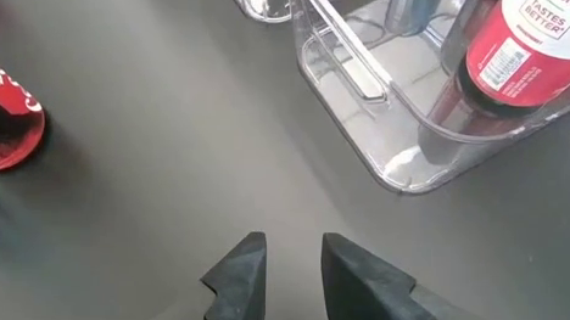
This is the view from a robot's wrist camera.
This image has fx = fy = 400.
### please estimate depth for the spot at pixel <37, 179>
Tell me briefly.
10.9 inches from the camera.

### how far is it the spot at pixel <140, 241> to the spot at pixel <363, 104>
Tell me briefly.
I'd say 7.2 inches.

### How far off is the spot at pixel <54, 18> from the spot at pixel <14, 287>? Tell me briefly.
Straight line: 8.9 inches.

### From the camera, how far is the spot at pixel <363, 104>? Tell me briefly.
It's 11.5 inches away.

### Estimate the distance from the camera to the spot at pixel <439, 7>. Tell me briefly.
About 12.8 inches.

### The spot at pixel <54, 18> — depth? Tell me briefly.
Roughly 13.1 inches.

